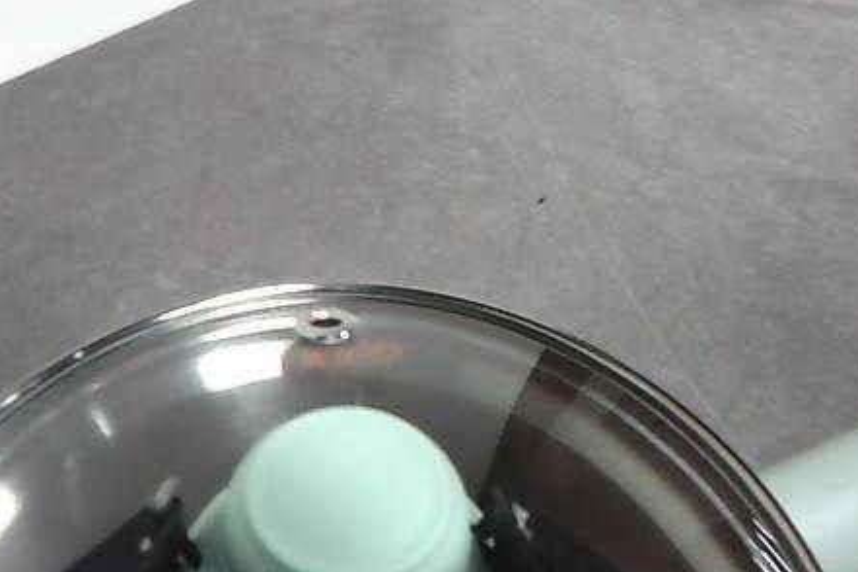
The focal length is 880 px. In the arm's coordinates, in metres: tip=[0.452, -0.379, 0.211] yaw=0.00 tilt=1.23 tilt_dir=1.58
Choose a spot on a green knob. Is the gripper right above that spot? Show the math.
Green knob: pixel (345, 559)
Going straight down, the gripper lands at: (346, 520)
Error right in the picture: about 0.001 m
Error up in the picture: about -0.014 m
Picture right, in the arm's axes = (cos(yaw), sin(yaw)) = (cos(0.00), sin(0.00)) = (1.000, 0.000)
Picture up, in the arm's axes = (-sin(yaw), cos(yaw)) = (0.000, 1.000)
Move = error right * picture right + error up * picture up = 0.001 * (1.000, 0.000) + (-0.014) * (0.000, 1.000) = (0.001, -0.014) m
Target = tip + move = (0.452, -0.379) + (0.001, -0.014) = (0.453, -0.393) m
Distance to move = sqrt(0.001^2 + (-0.014)^2) = 0.014 m
Lined up (within 0.02 m)? 0.014 < 0.02, so yes
